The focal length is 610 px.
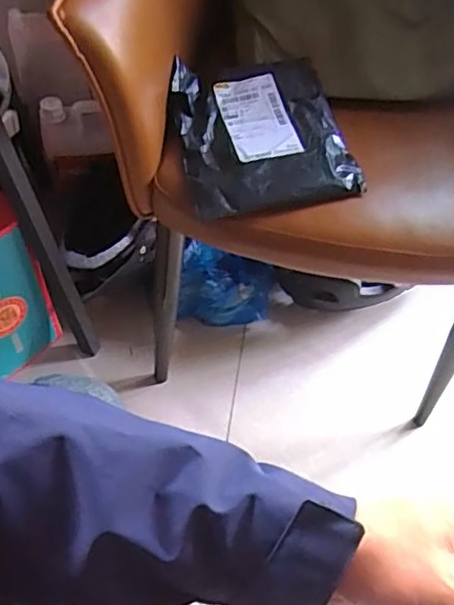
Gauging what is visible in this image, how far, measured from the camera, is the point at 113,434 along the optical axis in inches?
12.70

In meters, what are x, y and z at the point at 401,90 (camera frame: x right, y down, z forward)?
(0.216, -0.262, 0.749)

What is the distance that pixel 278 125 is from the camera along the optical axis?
691 mm

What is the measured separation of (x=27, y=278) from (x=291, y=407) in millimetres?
462

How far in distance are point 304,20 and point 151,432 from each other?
0.59 meters

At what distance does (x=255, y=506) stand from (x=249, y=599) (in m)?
0.06

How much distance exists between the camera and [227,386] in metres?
1.02

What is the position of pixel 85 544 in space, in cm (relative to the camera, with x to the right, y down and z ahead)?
(-7.1, 12.2, 30.5)

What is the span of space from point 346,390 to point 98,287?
44.5cm

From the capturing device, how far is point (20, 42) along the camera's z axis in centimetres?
102.7

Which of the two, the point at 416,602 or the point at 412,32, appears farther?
the point at 412,32

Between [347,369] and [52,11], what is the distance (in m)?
0.72

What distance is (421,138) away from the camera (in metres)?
0.74

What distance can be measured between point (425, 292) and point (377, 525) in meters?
0.82

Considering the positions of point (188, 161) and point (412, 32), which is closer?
point (188, 161)

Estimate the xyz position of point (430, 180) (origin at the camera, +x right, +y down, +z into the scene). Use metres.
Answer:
(0.236, -0.141, 0.697)

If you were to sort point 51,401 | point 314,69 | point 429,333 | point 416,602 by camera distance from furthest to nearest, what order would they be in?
point 429,333 > point 314,69 > point 51,401 > point 416,602

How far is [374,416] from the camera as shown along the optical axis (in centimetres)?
98.8

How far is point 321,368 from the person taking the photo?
103.5 centimetres

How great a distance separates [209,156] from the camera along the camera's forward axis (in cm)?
67.0

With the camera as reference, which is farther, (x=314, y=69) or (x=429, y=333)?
(x=429, y=333)

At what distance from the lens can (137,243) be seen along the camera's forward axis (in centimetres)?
97.4

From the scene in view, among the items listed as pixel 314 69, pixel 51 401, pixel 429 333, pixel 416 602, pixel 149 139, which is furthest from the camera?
pixel 429 333
